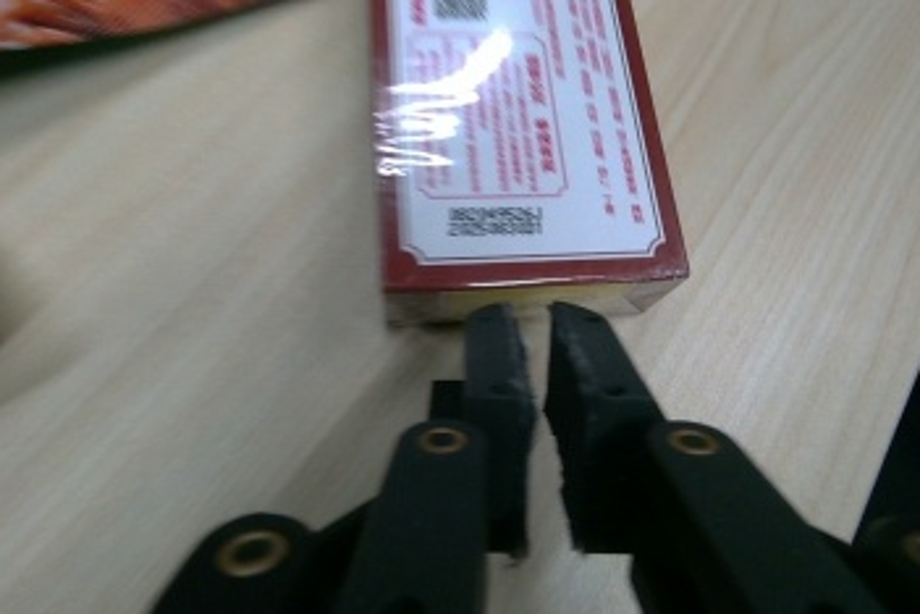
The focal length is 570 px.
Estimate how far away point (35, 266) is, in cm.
11.9
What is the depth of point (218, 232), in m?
0.126
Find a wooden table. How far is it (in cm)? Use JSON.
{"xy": [190, 342], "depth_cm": 11.9}
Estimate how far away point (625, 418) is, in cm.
7.4
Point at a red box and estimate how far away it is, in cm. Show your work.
Location: (517, 145)
Endpoints: (374, 164), (662, 147)
Apparent size = √((662 - 374)² + (164 - 147)²) = 289 px
Real size ≈ 5.7 cm
Distance = focal length · real size / apparent size = 570 · 5.7 / 289 = 11.2 cm
